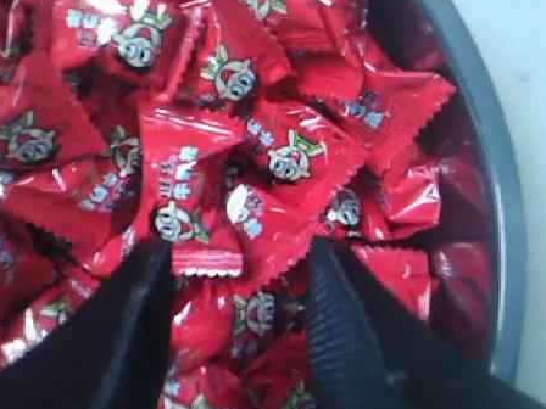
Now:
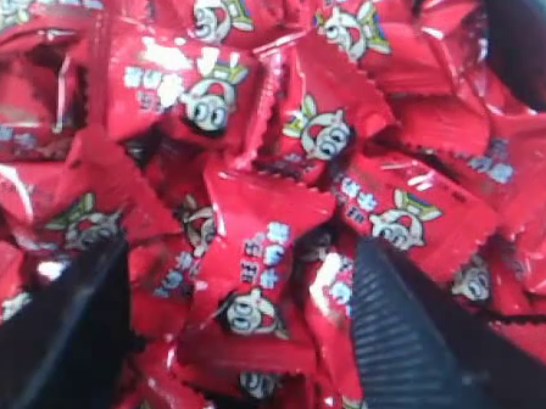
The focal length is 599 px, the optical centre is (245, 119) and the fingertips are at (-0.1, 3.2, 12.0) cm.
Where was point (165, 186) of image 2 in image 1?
[98, 115]
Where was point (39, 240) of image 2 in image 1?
out of view
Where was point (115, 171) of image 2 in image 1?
[54, 93]
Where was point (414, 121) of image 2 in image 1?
[307, 72]
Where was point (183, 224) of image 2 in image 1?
[112, 149]
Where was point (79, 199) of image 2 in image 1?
[22, 114]
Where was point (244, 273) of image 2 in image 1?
[161, 189]
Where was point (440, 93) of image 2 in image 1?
[327, 50]
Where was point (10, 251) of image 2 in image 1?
out of view
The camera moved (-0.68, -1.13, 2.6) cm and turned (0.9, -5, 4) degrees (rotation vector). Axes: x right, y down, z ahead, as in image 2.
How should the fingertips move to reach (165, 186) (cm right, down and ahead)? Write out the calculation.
Match in image 1: (98, 115)
Lens distortion: small
Corrected for the turn = (98, 115) rotated by (-0.9, 5, -4) degrees = (153, 133)
Shift in y = 133 - 186 = -53 px
Pixels from centre = 133 - 119 = 14 px
Depth = (focal length * move down - pixels from centre * move ahead) / shift = (599 * (-1.13) - 14 * 2.6) / (-53) = (-676.87 - 36.4) / (-53) = -713.27 / (-53) = 13.5 cm
Right of the camera = (x - centre x) * depth / focal length = (165 - 245) * 13.5 / 599 = -1.8 cm
Down from the camera = (y - centre y) * depth / focal length = (186 - 119) * 13.5 / 599 = 1.5 cm
From the fingertips = (right, down, depth) - fingertips = (-1.8, 1.5, 13.5) - (-0.1, 3.2, 12.0) = (-1.7, -1.7, 1.5) cm
Would closing now pinch that exact spot? no
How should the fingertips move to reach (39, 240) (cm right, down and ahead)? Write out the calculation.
Match in image 1: out of view, so can't triangulate
Depth: about 12.1 cm
Right of the camera = (x - centre x) * depth / focal length = (39 - 245) * 12.1 / 599 = -4.2 cm
Down from the camera = (y - centre y) * depth / focal length = (240 - 119) * 12.1 / 599 = 2.4 cm
From the fingertips = (right, down, depth) - fingertips = (-4.2, 2.4, 12.1) - (-0.1, 3.2, 12.0) = (-4.1, -0.8, 0.1) cm
Would closing now pinch that exact spot? maybe
